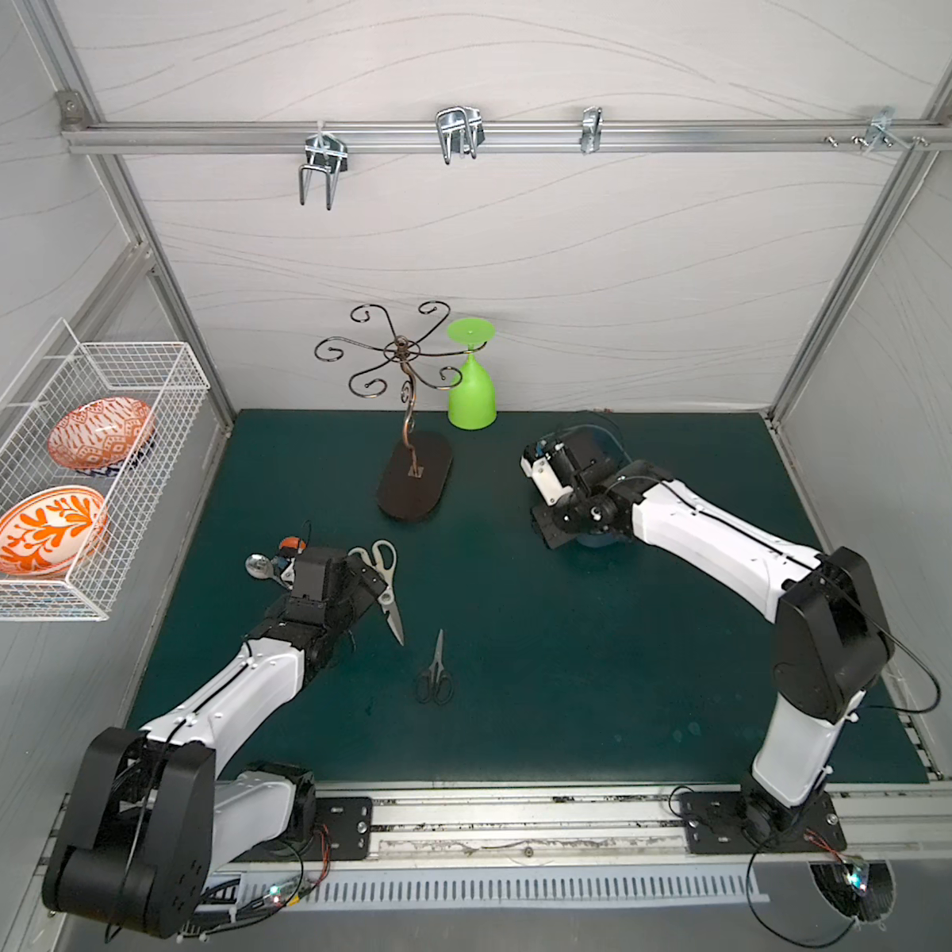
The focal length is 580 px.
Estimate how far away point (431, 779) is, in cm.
80.2
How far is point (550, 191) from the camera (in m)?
0.91
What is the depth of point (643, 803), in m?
0.78
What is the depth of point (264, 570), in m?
0.98
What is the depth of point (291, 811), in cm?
64.3
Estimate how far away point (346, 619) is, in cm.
76.6
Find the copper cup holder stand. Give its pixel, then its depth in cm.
(414, 484), 110.8 cm
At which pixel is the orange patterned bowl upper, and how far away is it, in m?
(94, 435), 0.736 m
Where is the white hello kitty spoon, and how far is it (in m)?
(261, 568), 0.982 m
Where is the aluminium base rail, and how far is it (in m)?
(415, 827), 0.764 m
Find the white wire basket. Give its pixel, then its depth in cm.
(63, 478), 71.9 cm
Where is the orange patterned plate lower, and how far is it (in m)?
(66, 525), 0.653 m
